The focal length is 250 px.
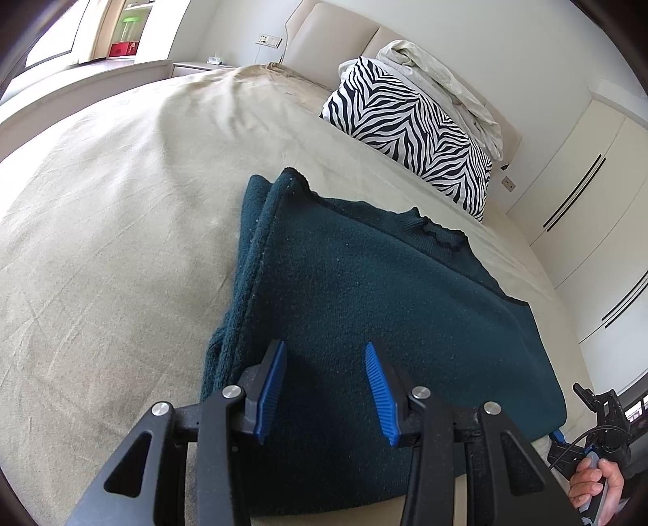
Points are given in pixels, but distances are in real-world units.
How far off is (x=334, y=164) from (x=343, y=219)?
15.4 centimetres

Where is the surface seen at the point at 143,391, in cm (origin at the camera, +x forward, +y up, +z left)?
(7.5, -4.5, 7.4)

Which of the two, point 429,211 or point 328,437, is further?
point 429,211

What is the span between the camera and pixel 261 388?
7.6 centimetres

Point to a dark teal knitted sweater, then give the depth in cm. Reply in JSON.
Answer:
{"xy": [363, 284], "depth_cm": 16.6}

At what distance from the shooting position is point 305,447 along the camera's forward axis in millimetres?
89

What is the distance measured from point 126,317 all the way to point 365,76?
2.264 feet

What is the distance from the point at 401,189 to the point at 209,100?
360 millimetres

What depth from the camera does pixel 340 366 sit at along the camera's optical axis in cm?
12.2

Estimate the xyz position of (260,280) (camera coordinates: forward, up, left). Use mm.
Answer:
(125, 0, 32)

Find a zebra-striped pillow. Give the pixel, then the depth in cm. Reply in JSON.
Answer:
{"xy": [404, 129], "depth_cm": 51.5}

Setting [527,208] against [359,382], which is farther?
[527,208]

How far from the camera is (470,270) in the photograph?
28.0 cm

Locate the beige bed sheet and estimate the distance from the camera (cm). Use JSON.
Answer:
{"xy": [121, 243], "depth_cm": 10.6}

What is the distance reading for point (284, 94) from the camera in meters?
0.524

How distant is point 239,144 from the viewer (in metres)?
0.235

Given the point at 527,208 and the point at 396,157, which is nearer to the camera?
the point at 396,157

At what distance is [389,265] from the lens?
19.3 centimetres

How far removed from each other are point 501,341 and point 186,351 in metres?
0.285

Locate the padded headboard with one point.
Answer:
[333, 31]

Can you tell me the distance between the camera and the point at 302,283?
14.2cm
